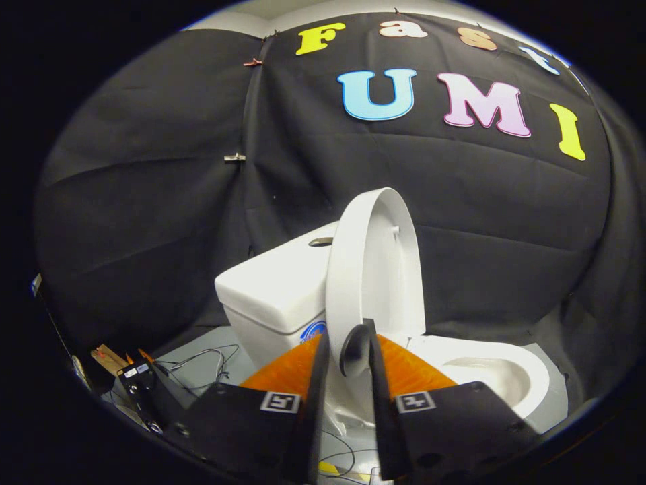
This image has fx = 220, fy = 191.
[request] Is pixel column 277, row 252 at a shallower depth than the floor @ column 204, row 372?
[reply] yep
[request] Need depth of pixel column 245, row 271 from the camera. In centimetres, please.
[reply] 29.9 cm
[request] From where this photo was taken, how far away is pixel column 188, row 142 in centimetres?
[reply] 71.8 cm
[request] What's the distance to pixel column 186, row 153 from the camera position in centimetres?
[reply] 73.2 cm
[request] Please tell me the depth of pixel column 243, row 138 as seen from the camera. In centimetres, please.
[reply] 91.5 cm
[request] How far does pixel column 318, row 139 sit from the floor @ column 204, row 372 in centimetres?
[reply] 124.6 cm
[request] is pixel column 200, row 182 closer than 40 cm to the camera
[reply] nope
